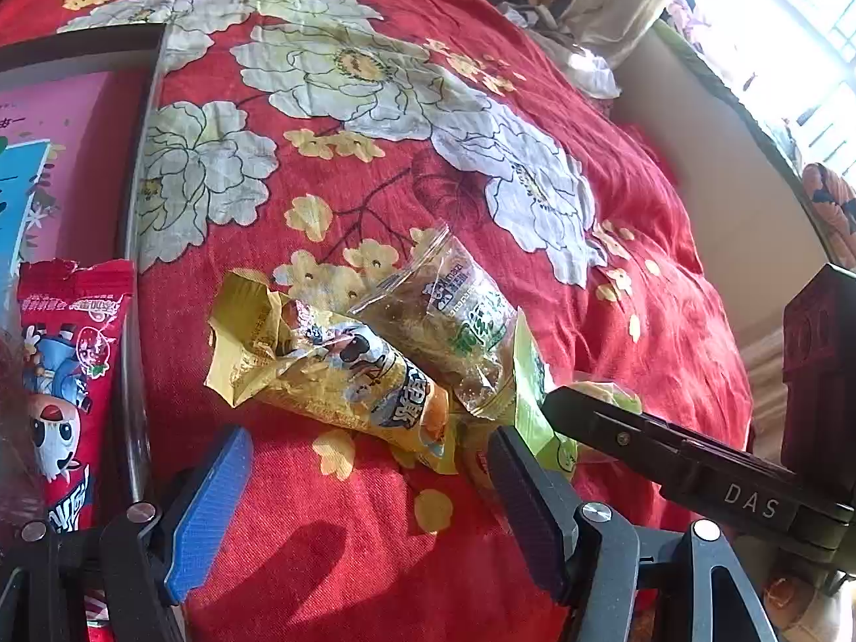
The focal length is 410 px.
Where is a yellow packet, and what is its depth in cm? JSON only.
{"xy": [310, 361], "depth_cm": 10.9}
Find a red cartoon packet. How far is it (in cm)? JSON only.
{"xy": [72, 310], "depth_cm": 8.5}
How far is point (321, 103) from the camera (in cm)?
21.0
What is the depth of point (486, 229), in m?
0.20
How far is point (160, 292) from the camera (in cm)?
14.0
